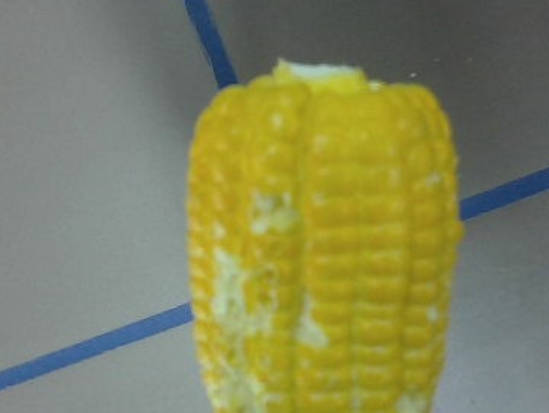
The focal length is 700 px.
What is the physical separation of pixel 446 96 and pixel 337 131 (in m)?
0.232

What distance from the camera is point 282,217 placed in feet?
0.378

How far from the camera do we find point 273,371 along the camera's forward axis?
0.122 meters

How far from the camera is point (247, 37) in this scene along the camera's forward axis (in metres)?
0.329

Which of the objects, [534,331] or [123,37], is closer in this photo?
[123,37]

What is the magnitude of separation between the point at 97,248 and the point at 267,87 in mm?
252

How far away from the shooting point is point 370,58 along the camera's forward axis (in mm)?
330

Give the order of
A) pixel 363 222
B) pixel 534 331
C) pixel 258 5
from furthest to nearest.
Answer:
pixel 534 331 → pixel 258 5 → pixel 363 222

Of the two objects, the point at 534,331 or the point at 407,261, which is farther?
the point at 534,331

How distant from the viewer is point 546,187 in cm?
34.0

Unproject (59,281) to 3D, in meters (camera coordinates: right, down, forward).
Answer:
(-0.110, 0.039, 0.359)

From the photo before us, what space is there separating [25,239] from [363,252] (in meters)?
0.277

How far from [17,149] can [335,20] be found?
0.547 feet

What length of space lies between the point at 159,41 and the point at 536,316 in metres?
0.229

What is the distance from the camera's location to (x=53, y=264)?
1.173ft

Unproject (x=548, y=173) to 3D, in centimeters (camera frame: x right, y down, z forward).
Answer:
(13.0, -1.6, 33.8)

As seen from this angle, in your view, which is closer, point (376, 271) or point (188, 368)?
point (376, 271)

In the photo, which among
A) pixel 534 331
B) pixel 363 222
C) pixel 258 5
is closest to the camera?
pixel 363 222

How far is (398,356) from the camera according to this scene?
12.2 centimetres

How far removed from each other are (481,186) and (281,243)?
9.68 inches

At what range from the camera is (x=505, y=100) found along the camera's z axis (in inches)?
13.05

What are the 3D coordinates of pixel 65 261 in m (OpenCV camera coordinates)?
(-0.106, 0.028, 0.357)

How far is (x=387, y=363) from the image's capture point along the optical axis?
0.400 feet
